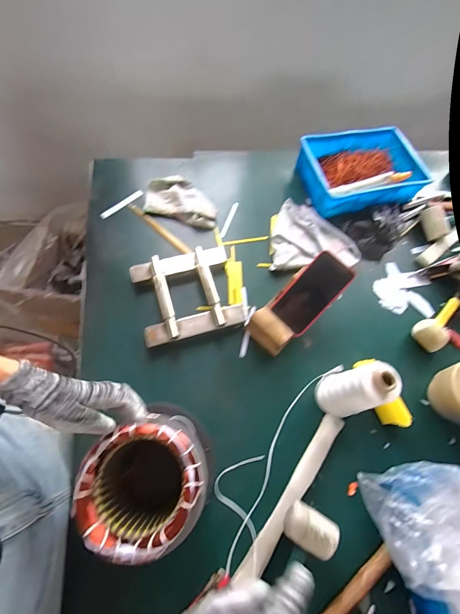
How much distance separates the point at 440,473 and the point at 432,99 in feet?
5.198

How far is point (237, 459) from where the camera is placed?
0.517 metres

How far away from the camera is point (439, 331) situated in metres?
0.595

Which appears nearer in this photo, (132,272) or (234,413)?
(234,413)

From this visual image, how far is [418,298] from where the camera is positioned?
2.249ft

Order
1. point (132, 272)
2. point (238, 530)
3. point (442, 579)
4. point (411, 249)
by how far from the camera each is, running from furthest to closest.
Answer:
1. point (411, 249)
2. point (132, 272)
3. point (238, 530)
4. point (442, 579)

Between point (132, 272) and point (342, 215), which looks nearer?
point (132, 272)

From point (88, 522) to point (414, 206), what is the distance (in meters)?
0.926

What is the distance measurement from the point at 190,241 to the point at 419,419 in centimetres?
59.3

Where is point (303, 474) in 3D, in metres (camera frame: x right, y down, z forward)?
(0.122, 0.279, 0.504)

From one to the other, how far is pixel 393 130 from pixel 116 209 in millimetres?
742

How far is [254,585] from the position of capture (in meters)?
0.265

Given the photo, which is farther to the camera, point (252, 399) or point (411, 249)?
point (411, 249)

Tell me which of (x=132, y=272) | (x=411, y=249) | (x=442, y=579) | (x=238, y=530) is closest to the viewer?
(x=442, y=579)

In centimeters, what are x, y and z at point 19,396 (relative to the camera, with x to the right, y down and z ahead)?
(-21.4, 9.1, 30.7)

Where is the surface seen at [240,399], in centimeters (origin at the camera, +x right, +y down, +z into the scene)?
(1.9, 17.3, 56.4)

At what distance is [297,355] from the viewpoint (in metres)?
0.601

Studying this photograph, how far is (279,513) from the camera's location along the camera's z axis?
1.562ft

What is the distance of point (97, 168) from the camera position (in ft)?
2.385

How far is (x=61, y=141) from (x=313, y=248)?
1.284 metres

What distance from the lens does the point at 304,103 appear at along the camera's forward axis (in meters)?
1.355

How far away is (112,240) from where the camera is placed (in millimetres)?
668

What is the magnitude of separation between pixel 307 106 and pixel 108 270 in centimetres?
127.6
